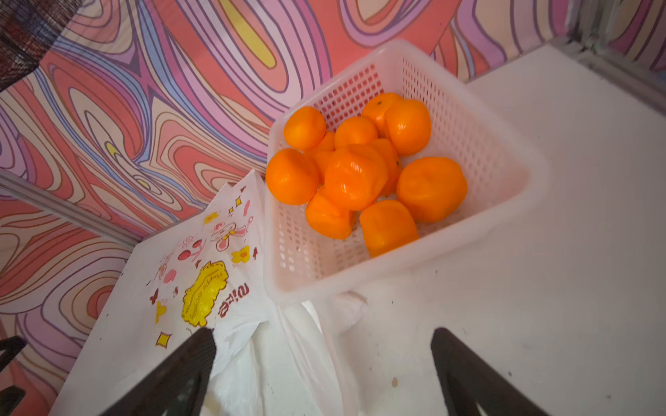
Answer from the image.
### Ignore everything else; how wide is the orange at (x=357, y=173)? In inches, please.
Looks like 2.9 inches.

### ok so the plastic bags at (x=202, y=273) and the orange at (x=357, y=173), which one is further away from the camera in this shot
The plastic bags is more distant.

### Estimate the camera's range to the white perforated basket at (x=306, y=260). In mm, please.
The white perforated basket at (x=306, y=260) sits about 303 millimetres away.

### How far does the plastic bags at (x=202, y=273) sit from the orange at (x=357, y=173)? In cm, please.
Around 31.8 centimetres, point to point.

